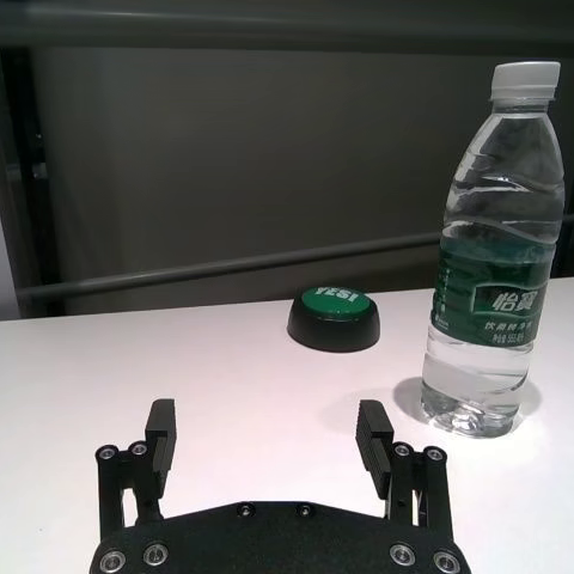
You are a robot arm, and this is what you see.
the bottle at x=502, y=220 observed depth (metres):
0.257
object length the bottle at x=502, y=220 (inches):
8.7
